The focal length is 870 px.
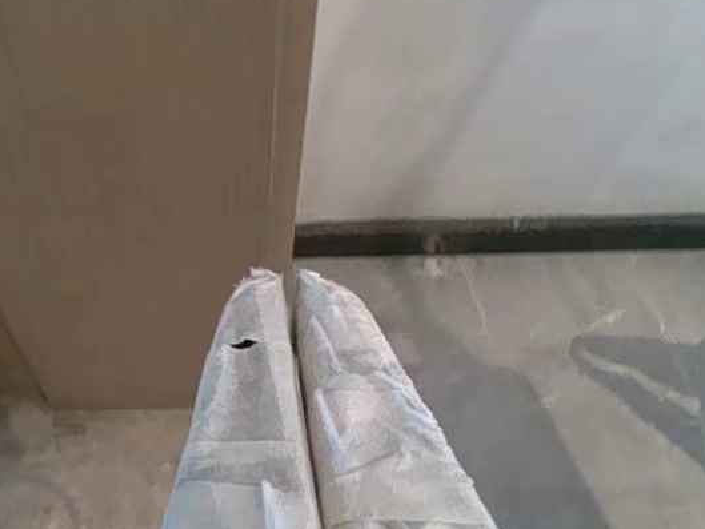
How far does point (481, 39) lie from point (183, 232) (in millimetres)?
251

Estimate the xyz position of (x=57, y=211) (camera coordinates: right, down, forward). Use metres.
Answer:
(-0.157, -0.029, 0.449)

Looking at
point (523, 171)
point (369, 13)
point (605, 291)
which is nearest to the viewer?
point (369, 13)

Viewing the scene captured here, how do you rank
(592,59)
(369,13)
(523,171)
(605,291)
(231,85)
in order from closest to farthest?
(231,85), (369,13), (592,59), (523,171), (605,291)

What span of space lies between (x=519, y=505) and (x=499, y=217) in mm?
252

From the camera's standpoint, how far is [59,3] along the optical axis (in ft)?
1.087

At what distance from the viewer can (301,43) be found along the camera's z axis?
37.7cm

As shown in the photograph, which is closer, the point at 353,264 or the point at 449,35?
the point at 449,35

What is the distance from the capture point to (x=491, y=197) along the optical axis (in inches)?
30.73

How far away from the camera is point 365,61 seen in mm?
613

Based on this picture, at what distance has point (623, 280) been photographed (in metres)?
0.843

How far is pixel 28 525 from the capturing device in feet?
2.131

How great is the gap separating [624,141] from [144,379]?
1.368 ft

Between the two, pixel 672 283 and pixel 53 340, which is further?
pixel 672 283

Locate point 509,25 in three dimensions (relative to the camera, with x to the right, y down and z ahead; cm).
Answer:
(9.7, -15.2, 60.0)

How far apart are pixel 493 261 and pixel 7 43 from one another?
0.565 meters

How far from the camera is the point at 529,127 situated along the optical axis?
0.698m

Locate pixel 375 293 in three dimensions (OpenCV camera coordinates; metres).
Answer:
(0.017, 0.028, 0.807)

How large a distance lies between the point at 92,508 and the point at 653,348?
0.505 m

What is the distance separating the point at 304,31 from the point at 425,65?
0.869 ft

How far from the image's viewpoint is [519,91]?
0.658 m

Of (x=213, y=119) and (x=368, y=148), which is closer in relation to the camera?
(x=213, y=119)

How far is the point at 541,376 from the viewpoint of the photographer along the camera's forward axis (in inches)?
30.86
